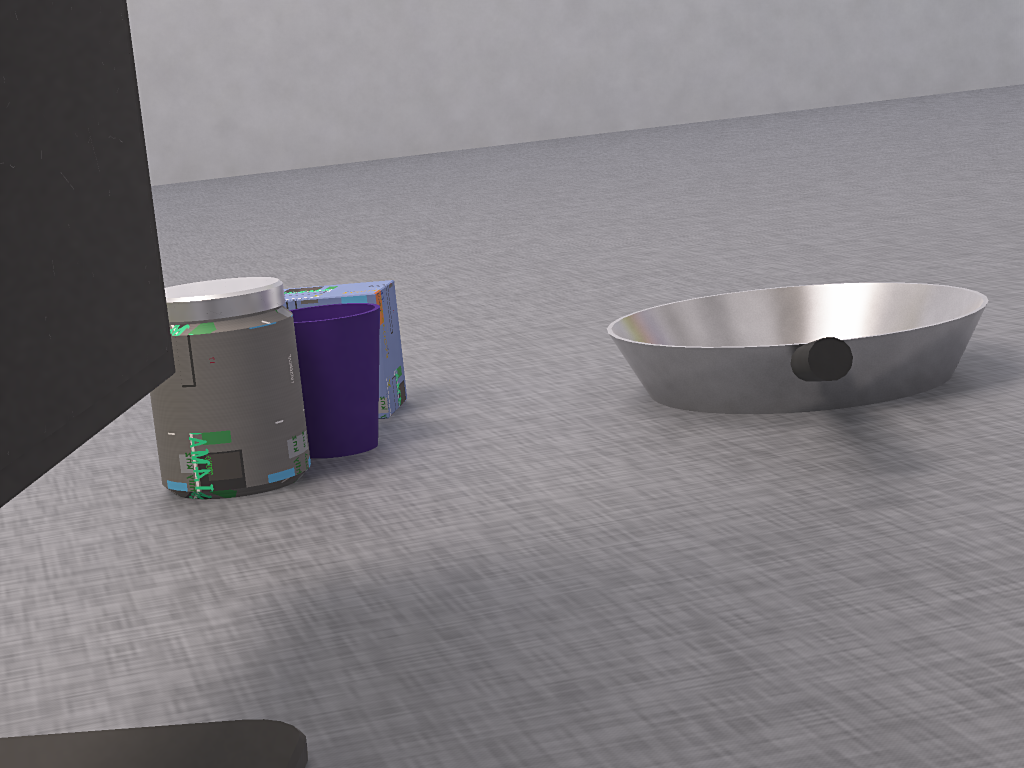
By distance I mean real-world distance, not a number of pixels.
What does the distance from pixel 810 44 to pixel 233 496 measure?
140.18 inches

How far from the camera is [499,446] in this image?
113.3 cm

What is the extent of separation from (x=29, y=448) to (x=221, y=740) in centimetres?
11.9

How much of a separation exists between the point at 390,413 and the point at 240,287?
21.2 centimetres

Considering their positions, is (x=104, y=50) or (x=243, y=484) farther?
(x=243, y=484)

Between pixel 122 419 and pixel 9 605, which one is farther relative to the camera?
pixel 122 419

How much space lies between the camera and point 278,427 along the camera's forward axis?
1.07 meters

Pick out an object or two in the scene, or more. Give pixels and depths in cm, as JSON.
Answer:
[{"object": "cup", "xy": [339, 376], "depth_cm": 113.5}, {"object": "pan", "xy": [786, 365], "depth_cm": 112.2}]

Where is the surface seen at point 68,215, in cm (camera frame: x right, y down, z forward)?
(-16.3, -6.2, 70.8)

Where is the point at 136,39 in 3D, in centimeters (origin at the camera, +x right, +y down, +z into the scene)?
(-77.8, -71.4, 400.0)

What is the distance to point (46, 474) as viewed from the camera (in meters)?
1.19

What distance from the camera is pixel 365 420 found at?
45.33 inches

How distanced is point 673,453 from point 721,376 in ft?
0.30

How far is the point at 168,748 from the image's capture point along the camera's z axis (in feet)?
2.15

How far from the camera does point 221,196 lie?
3.51 m

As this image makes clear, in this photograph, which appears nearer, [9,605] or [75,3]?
[75,3]

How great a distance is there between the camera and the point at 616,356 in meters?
1.40

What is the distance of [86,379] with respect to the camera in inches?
28.04
